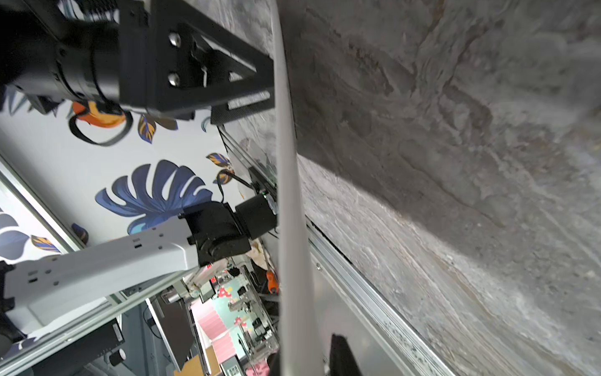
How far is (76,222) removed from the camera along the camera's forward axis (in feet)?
2.132

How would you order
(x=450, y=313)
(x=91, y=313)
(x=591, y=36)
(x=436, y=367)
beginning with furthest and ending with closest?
1. (x=91, y=313)
2. (x=436, y=367)
3. (x=450, y=313)
4. (x=591, y=36)

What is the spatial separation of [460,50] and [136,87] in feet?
0.616

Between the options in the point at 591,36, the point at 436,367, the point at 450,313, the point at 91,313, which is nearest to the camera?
the point at 591,36

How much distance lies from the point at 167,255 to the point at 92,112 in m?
0.383

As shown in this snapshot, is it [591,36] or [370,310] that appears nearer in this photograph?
[591,36]

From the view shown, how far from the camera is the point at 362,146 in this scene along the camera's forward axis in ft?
0.654

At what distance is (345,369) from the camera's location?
74mm

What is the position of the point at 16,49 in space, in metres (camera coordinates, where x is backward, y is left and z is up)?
(-0.227, 0.212, 0.097)

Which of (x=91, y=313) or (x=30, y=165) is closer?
(x=30, y=165)

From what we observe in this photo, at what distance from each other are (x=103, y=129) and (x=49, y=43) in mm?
444

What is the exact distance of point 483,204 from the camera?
0.431ft

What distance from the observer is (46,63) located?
9.01 inches

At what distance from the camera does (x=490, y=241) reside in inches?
5.36

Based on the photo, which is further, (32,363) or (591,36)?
(32,363)

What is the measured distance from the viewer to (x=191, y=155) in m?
0.702

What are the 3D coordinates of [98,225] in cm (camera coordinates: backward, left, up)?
(-67.0, 45.8, -8.1)

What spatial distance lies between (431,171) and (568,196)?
0.202ft

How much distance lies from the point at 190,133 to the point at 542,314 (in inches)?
27.40

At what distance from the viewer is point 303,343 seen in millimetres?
65

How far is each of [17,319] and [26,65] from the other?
0.256 m

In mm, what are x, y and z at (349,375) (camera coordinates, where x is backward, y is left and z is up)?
(-72, -13, -46)

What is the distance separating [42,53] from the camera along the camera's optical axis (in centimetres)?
22.7
